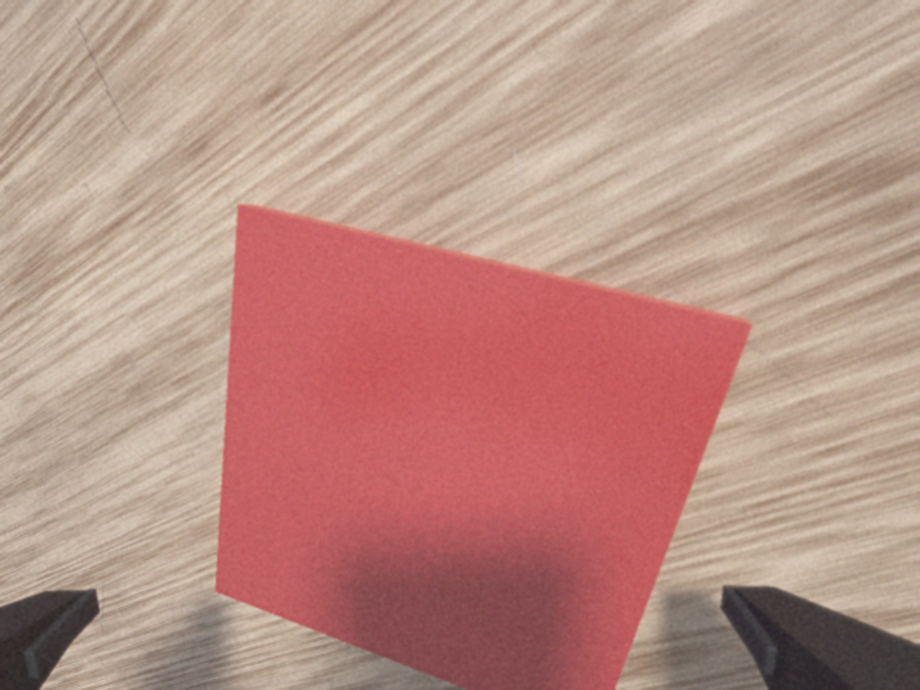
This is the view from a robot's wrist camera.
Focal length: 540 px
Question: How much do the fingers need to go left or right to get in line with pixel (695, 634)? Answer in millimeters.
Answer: 61 mm to the right

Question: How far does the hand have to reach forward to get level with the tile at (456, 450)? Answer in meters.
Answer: 0.029 m

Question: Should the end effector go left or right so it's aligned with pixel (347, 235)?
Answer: Left

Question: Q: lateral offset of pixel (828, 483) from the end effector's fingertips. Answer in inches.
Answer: 3.2 in to the right

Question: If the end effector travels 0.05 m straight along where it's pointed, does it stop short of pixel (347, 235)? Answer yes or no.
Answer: No

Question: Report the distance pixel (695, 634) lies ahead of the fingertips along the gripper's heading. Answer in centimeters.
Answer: 2.3 cm

